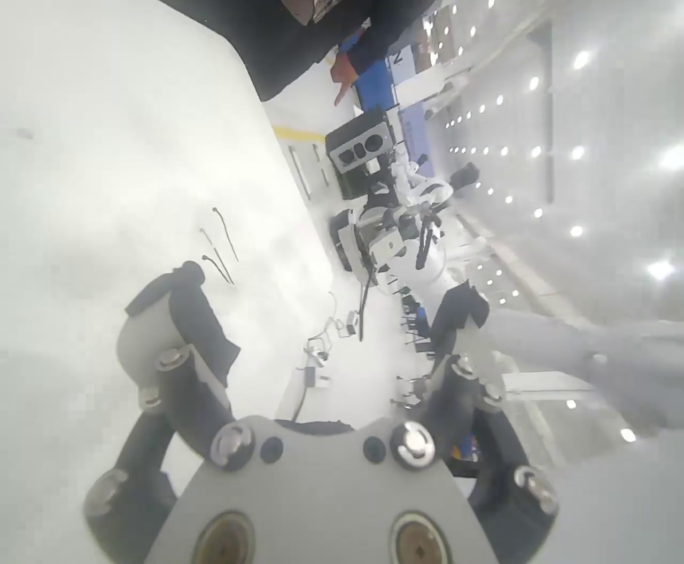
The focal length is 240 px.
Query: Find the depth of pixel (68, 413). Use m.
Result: About 0.19 m
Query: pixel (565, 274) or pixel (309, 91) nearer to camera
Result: Pixel (309, 91)
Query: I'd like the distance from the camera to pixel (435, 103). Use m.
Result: About 5.93 m
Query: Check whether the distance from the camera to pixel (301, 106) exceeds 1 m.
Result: Yes
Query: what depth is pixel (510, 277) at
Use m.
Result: About 5.74 m
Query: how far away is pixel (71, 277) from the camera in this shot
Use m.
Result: About 0.20 m
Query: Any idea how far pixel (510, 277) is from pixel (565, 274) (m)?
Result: About 0.99 m
